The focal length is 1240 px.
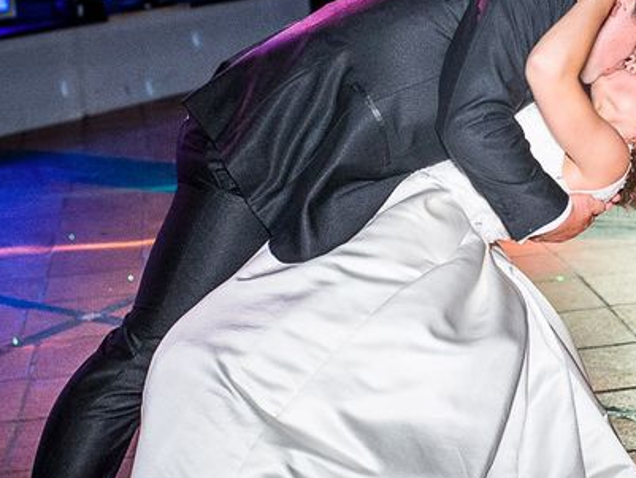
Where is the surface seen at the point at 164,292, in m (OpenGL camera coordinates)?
(-0.31, -0.11, -2.48)

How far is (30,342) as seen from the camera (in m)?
4.48

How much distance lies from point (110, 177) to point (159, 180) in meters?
0.35

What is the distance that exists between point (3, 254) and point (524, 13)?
3875mm

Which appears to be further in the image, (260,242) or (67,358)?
(67,358)

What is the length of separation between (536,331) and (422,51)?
63 centimetres

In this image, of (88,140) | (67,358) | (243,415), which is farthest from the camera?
(88,140)

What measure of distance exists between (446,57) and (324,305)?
54 cm

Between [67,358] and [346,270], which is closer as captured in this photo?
[346,270]

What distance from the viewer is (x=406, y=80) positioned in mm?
2420

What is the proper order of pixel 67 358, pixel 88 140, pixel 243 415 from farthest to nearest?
pixel 88 140, pixel 67 358, pixel 243 415

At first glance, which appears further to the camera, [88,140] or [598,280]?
[88,140]

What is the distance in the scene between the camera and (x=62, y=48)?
361 inches

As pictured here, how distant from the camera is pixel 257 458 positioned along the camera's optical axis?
2314mm

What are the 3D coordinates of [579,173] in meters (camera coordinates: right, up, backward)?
(0.55, 0.14, -2.59)

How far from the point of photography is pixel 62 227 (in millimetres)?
6114

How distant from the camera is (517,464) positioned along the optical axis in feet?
8.11

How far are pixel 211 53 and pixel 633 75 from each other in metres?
7.95

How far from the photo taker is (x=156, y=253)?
252 centimetres

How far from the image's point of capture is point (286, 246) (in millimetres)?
2440

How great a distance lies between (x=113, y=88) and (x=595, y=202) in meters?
7.37

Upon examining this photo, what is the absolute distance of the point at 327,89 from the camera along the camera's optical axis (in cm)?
242

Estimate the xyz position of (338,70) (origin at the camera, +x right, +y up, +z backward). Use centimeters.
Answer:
(4, 33, -241)
